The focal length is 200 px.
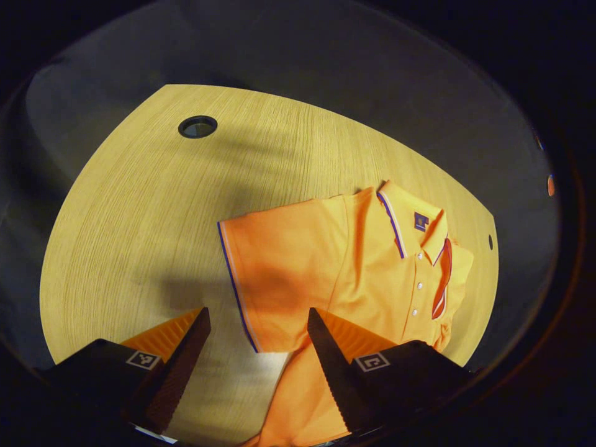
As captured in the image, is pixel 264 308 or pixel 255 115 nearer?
pixel 264 308

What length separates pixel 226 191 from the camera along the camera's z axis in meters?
0.207

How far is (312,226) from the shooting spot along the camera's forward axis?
0.224 m

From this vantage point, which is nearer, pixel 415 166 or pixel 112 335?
pixel 112 335

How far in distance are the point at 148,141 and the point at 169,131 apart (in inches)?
1.35

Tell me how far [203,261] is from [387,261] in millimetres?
215

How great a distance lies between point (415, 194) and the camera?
0.322 m

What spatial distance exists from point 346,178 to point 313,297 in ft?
0.606

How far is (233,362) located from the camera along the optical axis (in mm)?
146

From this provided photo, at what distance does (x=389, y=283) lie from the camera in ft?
0.737

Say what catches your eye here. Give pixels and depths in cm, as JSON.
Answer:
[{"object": "orange polo shirt", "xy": [359, 267], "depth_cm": 21.8}, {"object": "wooden table", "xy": [135, 205], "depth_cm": 16.4}]

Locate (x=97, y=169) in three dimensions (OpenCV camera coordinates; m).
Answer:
(-0.264, -0.089, 0.154)

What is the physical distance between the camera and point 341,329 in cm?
11.4

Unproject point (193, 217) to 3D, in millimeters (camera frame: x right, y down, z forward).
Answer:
(-107, -7, 184)

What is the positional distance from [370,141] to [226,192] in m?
0.293

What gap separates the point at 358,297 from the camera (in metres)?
0.204

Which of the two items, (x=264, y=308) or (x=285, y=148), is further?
(x=285, y=148)

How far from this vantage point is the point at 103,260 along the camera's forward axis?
130 mm
